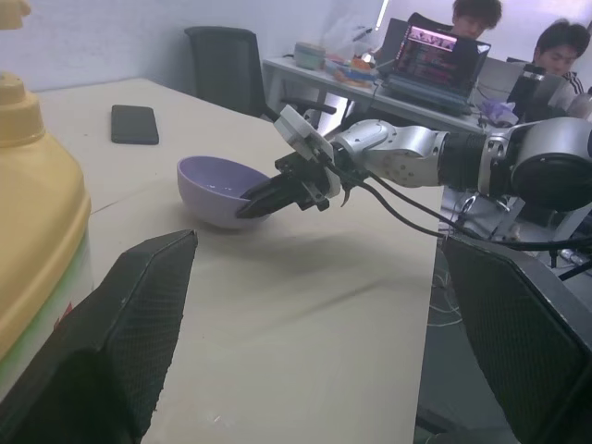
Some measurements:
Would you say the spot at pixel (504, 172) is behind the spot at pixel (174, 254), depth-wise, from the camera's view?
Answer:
yes
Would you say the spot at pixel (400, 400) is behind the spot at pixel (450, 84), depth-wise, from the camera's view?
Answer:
no
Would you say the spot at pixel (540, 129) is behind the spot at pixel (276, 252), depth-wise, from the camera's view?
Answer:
no
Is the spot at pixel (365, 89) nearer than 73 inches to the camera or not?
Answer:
yes
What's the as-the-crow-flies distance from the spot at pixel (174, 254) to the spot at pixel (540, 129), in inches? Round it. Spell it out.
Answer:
fourteen inches
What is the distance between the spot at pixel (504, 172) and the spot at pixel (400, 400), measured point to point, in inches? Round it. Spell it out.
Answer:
nine inches
